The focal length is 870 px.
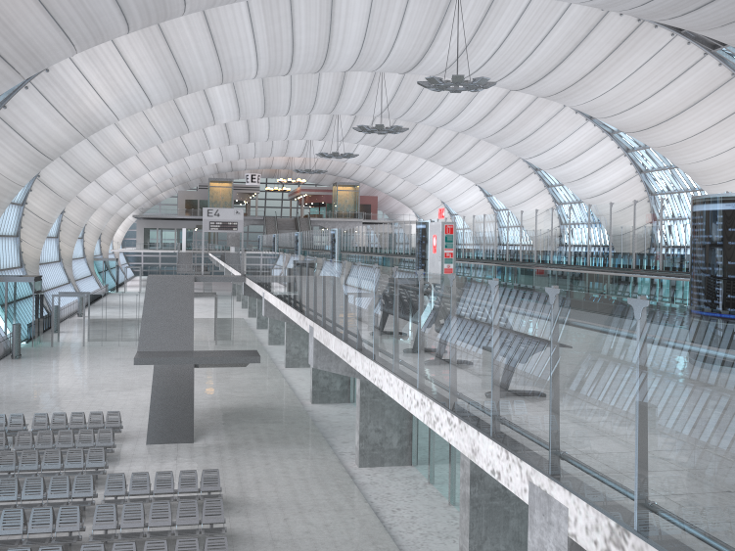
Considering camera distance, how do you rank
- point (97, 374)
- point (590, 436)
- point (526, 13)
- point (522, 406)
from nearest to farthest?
1. point (590, 436)
2. point (522, 406)
3. point (97, 374)
4. point (526, 13)

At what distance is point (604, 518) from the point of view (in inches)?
168

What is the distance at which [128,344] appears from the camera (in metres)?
52.2

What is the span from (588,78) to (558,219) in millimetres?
33588

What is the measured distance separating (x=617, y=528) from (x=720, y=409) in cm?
110

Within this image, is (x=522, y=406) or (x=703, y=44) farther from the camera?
(x=703, y=44)

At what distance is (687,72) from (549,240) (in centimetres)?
3330

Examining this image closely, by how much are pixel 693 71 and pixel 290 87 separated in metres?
28.7

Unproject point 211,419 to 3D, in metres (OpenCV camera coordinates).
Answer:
(-5.48, 5.06, 31.06)

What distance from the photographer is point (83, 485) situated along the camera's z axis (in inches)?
795

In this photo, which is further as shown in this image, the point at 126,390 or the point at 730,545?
the point at 126,390

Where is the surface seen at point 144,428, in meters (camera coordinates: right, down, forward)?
(-7.45, 5.09, 29.51)

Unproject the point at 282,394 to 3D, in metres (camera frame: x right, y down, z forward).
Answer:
(-3.50, 4.91, 36.16)

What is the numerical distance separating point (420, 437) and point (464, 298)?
1864cm

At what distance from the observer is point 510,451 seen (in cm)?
546

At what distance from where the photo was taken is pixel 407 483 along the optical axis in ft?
76.6

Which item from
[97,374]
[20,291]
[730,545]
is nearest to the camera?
[730,545]

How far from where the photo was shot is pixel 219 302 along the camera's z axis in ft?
174

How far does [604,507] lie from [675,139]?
53.8 metres

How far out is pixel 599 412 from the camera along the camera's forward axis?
4.28 metres

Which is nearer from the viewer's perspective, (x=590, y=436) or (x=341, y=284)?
(x=590, y=436)

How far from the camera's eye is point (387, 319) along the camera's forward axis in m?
8.96

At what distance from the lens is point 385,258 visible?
30785 millimetres
